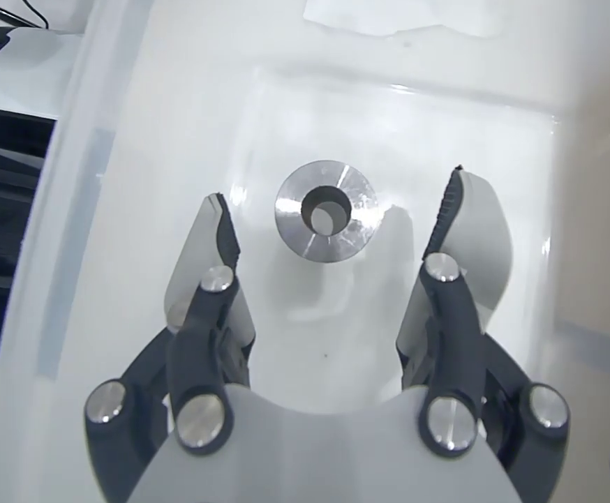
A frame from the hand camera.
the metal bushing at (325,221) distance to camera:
127 mm
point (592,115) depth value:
136 mm
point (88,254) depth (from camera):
98 mm
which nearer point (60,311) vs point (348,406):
point (60,311)
